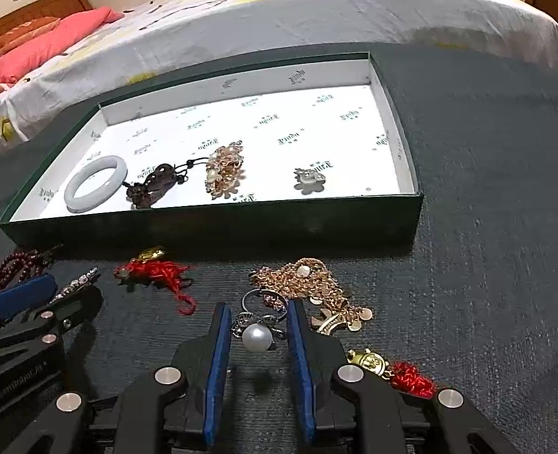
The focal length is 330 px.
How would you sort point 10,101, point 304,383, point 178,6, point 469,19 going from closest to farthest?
1. point 304,383
2. point 469,19
3. point 10,101
4. point 178,6

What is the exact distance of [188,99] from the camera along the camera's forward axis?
1.126 feet

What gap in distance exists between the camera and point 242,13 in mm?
484

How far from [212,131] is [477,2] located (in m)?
0.495

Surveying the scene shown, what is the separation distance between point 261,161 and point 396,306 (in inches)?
5.85

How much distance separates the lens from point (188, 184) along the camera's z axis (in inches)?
9.68

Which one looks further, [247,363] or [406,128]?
[406,128]

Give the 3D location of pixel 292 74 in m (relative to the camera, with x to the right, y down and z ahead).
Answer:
(0.015, -0.156, 0.313)

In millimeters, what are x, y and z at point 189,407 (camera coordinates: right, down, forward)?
(-21, 42, 67)

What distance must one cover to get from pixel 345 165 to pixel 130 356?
0.603 feet

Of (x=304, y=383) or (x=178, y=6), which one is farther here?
(x=178, y=6)

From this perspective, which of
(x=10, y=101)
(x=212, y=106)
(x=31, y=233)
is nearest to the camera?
(x=31, y=233)

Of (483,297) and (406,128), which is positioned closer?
(483,297)

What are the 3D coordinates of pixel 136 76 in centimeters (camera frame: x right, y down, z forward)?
(-28.6, -30.9, 57.7)

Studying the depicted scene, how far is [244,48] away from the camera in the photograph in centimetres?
51.5

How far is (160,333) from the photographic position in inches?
6.43

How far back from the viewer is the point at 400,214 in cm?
15.8

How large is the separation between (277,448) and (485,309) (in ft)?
0.385

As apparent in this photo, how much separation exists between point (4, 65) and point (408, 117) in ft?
4.860

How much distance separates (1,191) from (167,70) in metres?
0.381

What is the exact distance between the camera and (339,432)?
0.061m

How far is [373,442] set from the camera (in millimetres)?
53

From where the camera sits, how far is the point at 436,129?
0.244 meters
